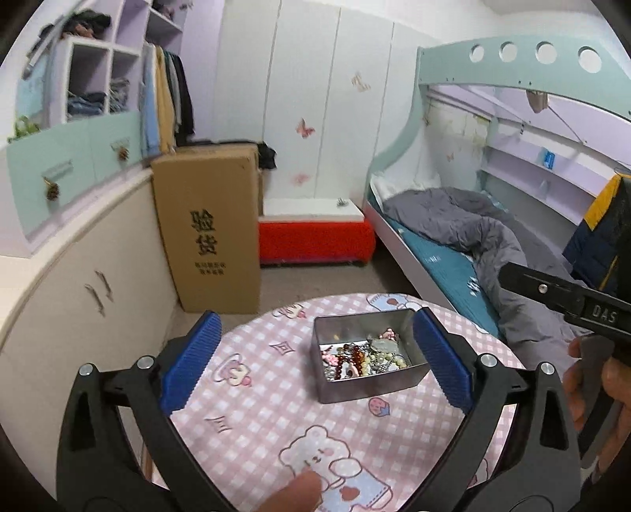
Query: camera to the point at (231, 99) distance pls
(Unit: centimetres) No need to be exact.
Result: Approximately 129 centimetres.
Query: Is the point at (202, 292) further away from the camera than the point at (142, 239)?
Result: yes
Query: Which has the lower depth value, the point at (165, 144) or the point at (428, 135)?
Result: The closer one is the point at (165, 144).
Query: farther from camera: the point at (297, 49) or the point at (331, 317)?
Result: The farther one is the point at (297, 49).
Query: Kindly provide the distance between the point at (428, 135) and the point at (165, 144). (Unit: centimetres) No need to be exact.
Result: I'd say 177 centimetres.
